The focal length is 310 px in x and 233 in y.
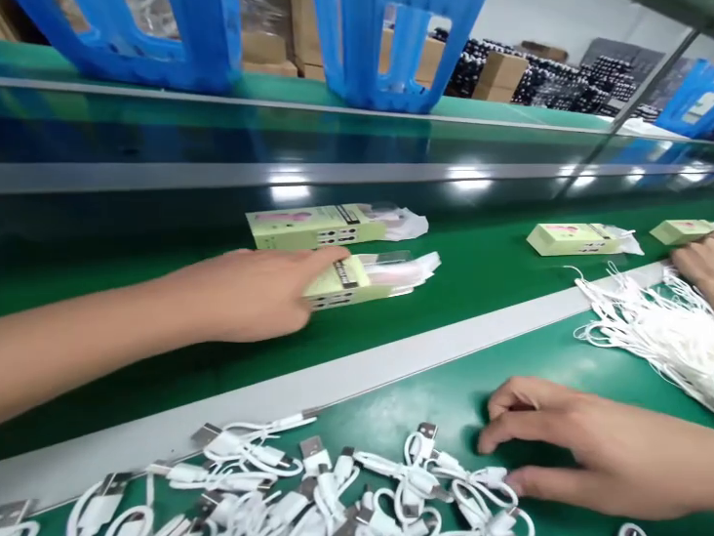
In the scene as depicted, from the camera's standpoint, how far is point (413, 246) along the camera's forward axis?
0.420m

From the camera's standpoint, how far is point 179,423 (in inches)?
9.69

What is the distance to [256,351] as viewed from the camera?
28.6 cm

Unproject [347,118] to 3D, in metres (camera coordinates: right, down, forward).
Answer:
(-0.024, -0.582, 0.900)

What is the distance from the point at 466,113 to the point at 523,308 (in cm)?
110.6

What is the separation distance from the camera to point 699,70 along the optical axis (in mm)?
1263

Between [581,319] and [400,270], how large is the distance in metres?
0.229

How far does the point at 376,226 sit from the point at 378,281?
117 millimetres

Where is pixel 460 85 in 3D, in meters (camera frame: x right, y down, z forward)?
(1.376, -3.298, 3.784)

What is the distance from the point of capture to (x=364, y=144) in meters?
1.033

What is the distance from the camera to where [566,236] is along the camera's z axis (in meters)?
0.382

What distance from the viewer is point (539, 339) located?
0.295 m

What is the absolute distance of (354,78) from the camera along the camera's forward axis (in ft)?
2.562

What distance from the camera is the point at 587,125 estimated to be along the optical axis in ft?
3.890

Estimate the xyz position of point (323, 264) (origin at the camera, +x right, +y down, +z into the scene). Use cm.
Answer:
(-2.5, -0.4, 26.8)
